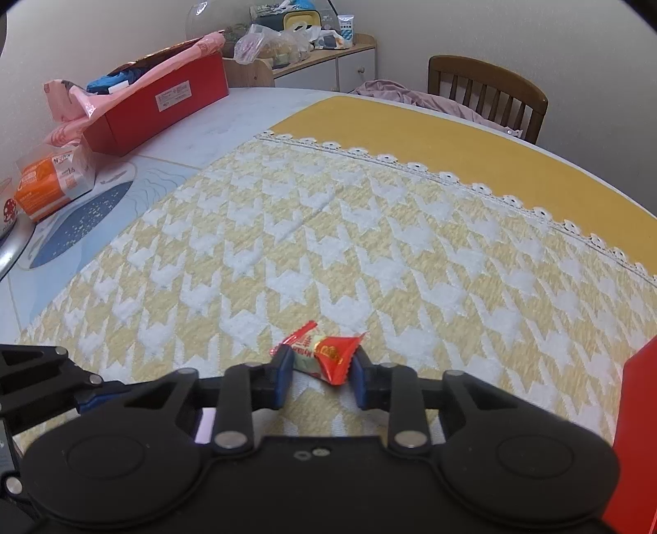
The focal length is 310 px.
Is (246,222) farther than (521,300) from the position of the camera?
Yes

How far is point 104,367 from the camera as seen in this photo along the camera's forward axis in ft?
0.57

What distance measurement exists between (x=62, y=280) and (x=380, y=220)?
328 mm

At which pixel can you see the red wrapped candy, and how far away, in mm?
(327,355), 132 mm

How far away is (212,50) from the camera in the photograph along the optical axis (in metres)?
0.44

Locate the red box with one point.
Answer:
(635, 427)

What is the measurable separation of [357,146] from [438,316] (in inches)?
9.15

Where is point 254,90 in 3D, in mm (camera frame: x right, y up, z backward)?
(-146, 410, -554)

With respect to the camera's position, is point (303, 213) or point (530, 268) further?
point (303, 213)

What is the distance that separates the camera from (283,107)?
44.9 cm

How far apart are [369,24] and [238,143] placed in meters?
0.91

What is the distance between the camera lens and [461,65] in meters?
0.74

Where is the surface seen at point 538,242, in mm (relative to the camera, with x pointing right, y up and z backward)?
(191, 34, -219)

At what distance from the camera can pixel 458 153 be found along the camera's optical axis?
0.31 metres

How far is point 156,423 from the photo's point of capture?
0.06 metres

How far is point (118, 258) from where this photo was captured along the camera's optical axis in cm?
24.4

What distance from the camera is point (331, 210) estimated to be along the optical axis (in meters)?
0.26

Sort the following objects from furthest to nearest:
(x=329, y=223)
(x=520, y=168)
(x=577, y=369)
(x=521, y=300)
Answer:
(x=520, y=168) > (x=329, y=223) > (x=521, y=300) > (x=577, y=369)

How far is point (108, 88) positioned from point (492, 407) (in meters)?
0.59
